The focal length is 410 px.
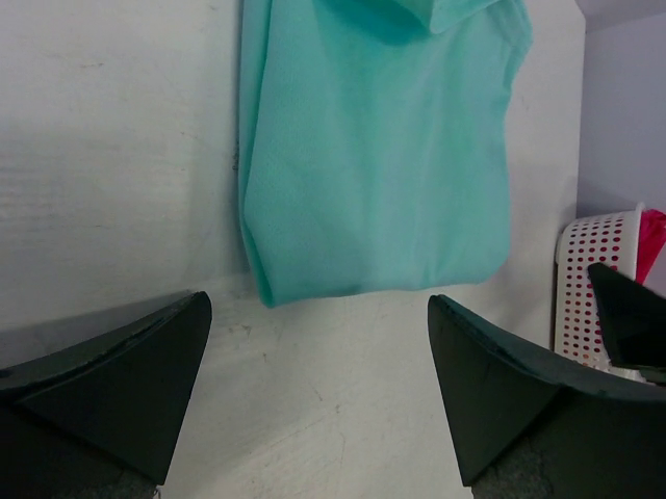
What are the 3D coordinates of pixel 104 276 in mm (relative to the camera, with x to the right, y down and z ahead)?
(-71, 7, 127)

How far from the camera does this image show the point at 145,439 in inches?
4.02

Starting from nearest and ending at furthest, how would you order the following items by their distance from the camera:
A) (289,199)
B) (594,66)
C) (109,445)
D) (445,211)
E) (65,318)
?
(109,445) < (65,318) < (289,199) < (445,211) < (594,66)

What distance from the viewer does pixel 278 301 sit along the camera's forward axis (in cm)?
15.4

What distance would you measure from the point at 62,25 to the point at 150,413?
11.0 centimetres

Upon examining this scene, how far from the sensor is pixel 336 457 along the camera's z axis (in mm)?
219

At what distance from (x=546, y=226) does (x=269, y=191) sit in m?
0.46

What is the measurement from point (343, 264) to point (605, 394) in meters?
0.12

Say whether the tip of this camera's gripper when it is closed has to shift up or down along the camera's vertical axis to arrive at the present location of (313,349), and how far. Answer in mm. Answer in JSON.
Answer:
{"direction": "down", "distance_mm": 30}

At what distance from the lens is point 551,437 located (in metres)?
0.07

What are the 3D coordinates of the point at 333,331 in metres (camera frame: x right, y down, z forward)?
(0.001, 0.040, 0.211)

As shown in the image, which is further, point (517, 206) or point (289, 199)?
point (517, 206)

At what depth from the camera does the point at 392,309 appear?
0.828 feet

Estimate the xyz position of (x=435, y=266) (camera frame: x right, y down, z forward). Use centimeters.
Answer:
(6.3, 0.8, 24.8)

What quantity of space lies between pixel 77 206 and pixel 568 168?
61.6 centimetres

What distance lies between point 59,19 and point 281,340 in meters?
0.14

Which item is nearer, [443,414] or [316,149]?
[316,149]

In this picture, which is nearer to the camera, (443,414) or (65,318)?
(65,318)

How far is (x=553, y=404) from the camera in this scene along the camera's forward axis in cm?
6.5

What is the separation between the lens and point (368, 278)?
0.628ft

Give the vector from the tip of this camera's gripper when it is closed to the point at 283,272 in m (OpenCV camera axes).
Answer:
(-0.013, -0.010, 0.004)

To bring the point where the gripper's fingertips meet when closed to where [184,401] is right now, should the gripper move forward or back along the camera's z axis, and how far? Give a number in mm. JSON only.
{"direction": "back", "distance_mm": 21}

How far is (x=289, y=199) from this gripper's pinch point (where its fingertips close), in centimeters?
4.0

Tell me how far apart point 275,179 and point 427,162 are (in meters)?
0.12

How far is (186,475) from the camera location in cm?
15.2

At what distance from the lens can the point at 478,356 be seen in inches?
3.86

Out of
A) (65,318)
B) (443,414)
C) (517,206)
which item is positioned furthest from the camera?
(517,206)
